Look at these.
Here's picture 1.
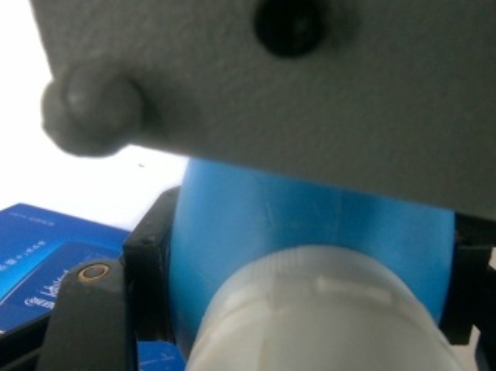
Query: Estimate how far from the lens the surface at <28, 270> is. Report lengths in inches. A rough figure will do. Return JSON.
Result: {"result_in": 11}
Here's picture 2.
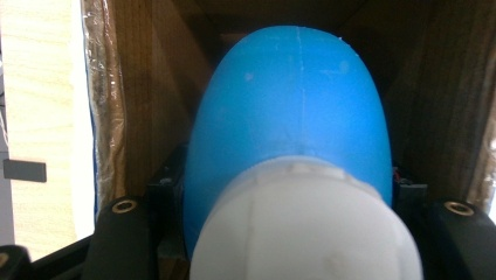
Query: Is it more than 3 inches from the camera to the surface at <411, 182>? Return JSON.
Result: {"result": true}
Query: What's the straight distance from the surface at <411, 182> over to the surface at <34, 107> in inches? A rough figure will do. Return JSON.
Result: {"result_in": 13}
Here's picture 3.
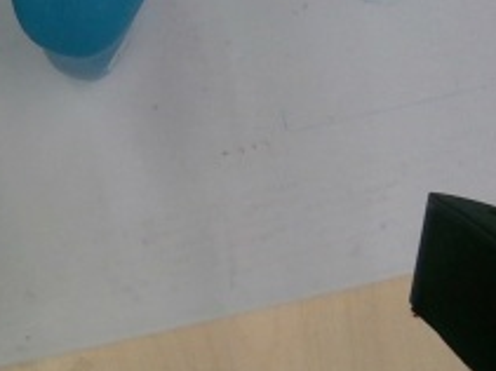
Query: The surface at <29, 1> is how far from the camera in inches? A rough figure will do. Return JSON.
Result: {"result_in": 6}
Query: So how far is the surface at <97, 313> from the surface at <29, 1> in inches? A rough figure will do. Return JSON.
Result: {"result_in": 10}
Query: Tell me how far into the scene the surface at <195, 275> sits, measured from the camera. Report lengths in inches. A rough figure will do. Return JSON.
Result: {"result_in": 14}
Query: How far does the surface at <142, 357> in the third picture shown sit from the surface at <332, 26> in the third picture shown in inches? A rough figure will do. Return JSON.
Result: {"result_in": 11}
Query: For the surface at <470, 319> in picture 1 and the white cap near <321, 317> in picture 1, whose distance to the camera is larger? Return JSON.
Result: {"result": "surface at <470, 319> in picture 1"}
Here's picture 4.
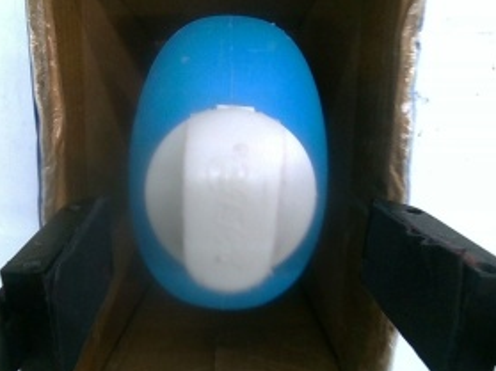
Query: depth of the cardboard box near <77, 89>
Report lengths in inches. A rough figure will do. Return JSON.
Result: {"result_in": 5}
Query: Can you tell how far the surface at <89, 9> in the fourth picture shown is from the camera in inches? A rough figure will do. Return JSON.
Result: {"result_in": 5}
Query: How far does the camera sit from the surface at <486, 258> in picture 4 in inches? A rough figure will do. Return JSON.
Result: {"result_in": 3}
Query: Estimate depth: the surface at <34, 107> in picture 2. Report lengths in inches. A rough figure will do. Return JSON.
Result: {"result_in": 10}
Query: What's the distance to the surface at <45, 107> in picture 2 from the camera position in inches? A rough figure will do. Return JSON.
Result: {"result_in": 10}
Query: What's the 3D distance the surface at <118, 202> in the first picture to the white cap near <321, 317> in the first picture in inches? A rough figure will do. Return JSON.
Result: {"result_in": 14}
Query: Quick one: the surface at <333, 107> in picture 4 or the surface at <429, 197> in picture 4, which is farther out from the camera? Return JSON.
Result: {"result": "surface at <429, 197> in picture 4"}
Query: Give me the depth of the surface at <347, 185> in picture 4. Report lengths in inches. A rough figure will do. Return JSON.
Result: {"result_in": 5}
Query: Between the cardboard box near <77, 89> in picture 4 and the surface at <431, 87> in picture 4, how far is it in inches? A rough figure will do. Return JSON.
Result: {"result_in": 9}
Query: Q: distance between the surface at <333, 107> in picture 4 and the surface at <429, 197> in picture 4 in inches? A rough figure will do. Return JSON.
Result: {"result_in": 6}
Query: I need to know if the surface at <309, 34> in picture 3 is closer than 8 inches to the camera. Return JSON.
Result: {"result": false}
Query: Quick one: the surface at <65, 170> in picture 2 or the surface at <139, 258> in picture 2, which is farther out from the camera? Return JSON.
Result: {"result": "surface at <65, 170> in picture 2"}
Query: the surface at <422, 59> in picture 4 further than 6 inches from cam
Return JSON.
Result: {"result": true}
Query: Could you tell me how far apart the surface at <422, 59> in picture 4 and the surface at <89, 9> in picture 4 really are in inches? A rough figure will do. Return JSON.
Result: {"result_in": 9}
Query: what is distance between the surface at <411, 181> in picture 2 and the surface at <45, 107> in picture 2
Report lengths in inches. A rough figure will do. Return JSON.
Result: {"result_in": 12}
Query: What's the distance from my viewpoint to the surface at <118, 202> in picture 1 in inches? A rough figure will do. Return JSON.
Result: {"result_in": 14}
